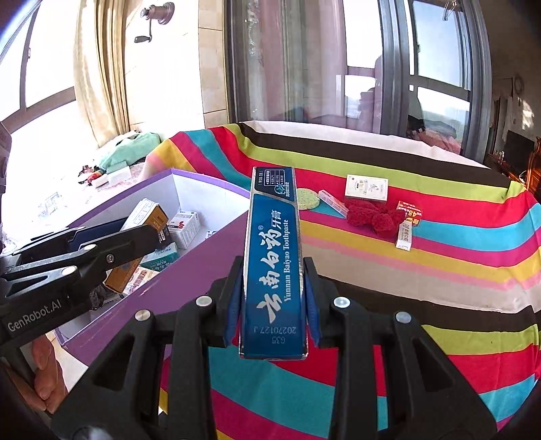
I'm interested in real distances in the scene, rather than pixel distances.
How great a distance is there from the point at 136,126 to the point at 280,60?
78.3 centimetres

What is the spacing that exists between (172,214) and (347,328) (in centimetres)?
42.5

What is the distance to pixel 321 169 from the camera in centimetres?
50.7

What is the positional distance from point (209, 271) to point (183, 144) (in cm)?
30.5

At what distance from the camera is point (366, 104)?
1.466 feet

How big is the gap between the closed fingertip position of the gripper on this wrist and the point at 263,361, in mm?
146

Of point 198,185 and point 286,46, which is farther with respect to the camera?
point 286,46

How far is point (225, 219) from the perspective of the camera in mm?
347

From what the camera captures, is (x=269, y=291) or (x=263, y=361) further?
(x=263, y=361)

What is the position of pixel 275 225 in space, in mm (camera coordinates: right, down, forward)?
(1, 8, 118)

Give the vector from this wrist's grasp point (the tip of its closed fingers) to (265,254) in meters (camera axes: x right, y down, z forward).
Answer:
(-0.005, -0.014, -0.022)

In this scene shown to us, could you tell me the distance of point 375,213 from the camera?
363 millimetres

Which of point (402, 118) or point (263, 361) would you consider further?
point (402, 118)

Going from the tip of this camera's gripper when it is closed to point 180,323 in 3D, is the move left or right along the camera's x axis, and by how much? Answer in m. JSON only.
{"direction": "left", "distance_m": 0.035}

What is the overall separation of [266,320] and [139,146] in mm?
804

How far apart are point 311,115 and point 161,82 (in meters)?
0.57

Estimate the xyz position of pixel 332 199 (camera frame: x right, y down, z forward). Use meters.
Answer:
(0.131, -0.026, 0.446)

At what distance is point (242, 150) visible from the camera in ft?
1.75

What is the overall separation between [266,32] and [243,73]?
17.5 centimetres

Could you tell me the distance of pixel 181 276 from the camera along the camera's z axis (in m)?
0.18

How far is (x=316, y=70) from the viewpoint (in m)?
0.48

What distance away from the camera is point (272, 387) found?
16.2 centimetres

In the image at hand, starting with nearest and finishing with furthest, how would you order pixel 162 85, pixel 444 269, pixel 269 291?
pixel 269 291 < pixel 444 269 < pixel 162 85

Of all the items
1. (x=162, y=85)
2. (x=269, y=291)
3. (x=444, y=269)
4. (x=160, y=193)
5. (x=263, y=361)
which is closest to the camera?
(x=269, y=291)

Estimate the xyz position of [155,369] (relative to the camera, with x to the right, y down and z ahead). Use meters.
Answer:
(-0.042, 0.057, 0.049)

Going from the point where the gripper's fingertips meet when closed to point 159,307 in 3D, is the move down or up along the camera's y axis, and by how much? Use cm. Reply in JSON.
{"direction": "down", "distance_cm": 5.3}

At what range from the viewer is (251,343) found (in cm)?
7.9
